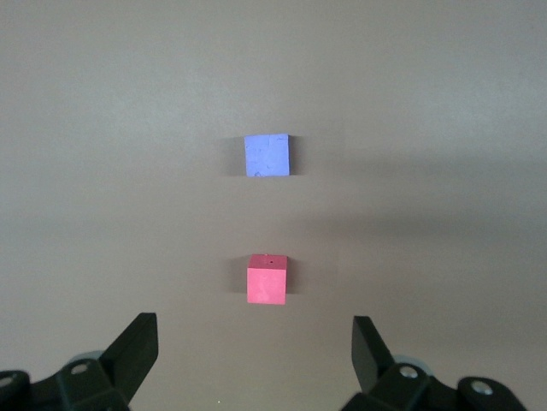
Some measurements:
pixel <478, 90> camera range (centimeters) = 50
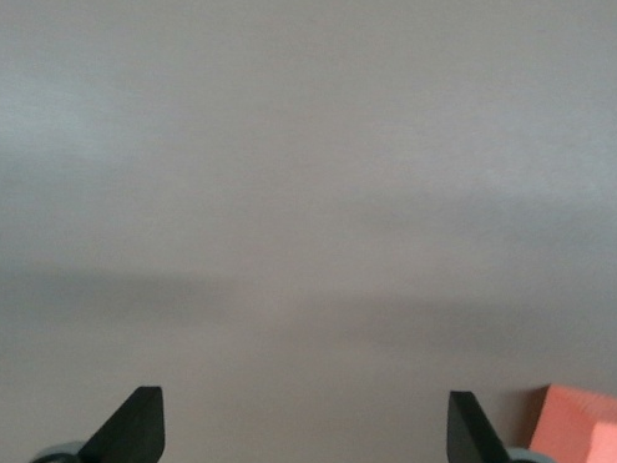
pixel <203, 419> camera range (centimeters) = 36
